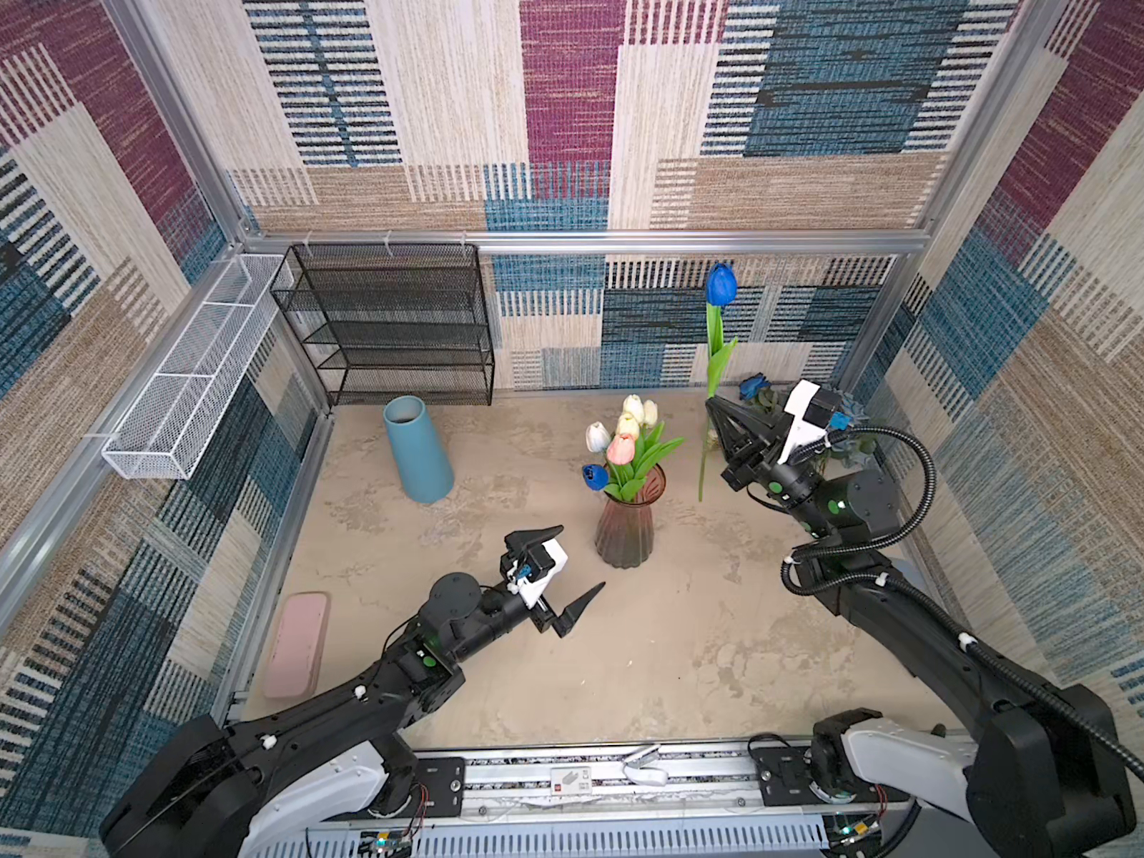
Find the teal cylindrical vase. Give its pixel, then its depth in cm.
(423, 466), 97.4 cm
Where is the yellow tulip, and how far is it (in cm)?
(627, 424), 74.7 cm
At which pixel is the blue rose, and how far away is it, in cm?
(752, 384), 119.5 cm
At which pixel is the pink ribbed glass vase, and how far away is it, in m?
(625, 531), 0.967 m
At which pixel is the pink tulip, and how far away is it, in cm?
(620, 449), 73.3 cm
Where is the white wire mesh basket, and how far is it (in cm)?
(169, 432), 71.4 cm
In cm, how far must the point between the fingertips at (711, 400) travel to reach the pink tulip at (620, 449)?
13.7
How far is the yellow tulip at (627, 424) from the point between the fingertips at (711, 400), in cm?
12.6
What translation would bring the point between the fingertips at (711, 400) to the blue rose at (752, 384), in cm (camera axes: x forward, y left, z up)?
52.6, -23.3, 8.0
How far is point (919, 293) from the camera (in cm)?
102.4
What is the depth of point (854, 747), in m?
0.633
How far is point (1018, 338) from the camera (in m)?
0.798
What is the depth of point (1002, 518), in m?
0.837
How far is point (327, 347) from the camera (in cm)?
115.8
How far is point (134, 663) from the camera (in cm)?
71.1
